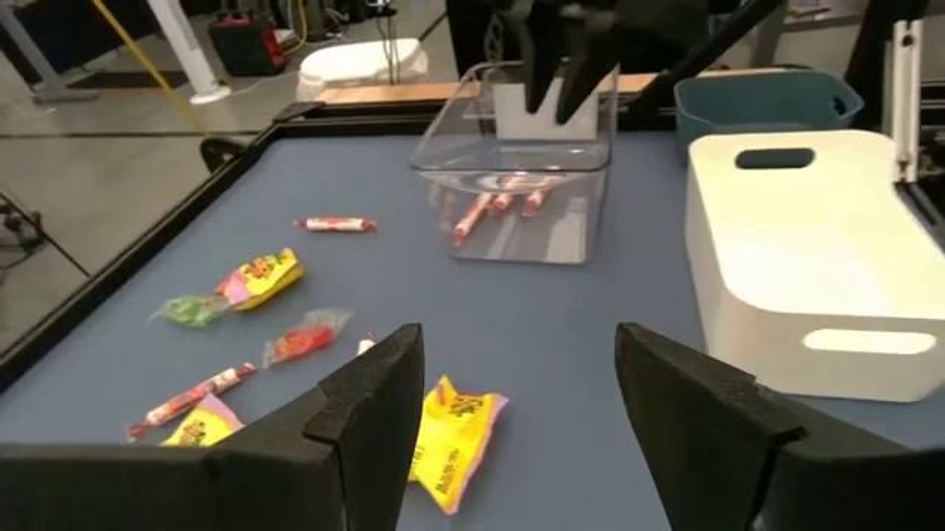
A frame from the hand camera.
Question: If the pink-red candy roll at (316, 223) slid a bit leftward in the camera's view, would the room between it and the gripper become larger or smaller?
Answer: larger

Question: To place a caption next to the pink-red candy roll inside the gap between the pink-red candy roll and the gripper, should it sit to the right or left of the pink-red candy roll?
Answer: right

